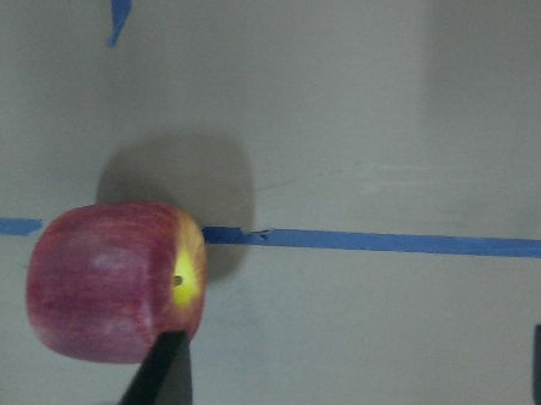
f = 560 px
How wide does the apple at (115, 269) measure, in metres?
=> ~0.076 m
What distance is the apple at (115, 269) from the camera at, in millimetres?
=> ~239 mm
